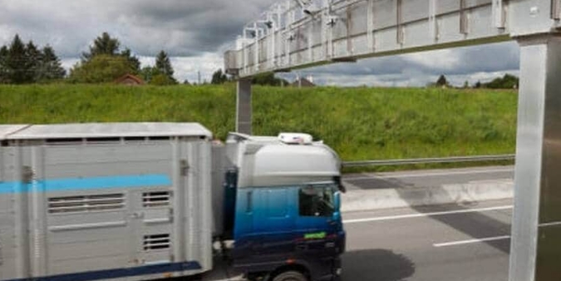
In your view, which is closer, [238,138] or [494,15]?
[494,15]

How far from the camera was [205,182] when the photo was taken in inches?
339

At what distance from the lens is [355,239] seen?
45.5 ft

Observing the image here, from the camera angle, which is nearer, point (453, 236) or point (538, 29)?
point (538, 29)

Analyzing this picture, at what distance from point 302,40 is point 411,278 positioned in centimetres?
857

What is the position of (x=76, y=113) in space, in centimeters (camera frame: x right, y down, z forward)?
(-1246, -167, 3207)

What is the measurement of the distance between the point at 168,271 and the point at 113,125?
2.72 m

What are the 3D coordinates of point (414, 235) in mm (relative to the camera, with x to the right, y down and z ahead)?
(3761, 2672, 14133)

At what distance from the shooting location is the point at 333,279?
32.0 feet

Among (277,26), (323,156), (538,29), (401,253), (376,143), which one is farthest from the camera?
(376,143)

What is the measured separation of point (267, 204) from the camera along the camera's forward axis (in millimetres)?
9095

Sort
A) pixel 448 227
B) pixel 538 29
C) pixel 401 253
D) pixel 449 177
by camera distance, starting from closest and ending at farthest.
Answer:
1. pixel 538 29
2. pixel 401 253
3. pixel 448 227
4. pixel 449 177

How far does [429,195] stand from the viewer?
17.7 metres

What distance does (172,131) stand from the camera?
861 centimetres

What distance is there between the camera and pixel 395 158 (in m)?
28.6

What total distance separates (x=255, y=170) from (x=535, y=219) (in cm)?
461

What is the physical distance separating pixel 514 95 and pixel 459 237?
33350mm

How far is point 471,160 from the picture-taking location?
26047 mm

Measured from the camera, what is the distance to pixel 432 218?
16.1 meters

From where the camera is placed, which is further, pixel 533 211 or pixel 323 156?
pixel 323 156

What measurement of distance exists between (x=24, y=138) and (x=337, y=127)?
26964 millimetres

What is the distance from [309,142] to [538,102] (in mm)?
4466

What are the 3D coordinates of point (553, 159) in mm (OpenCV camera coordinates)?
(3627, 252, 6534)
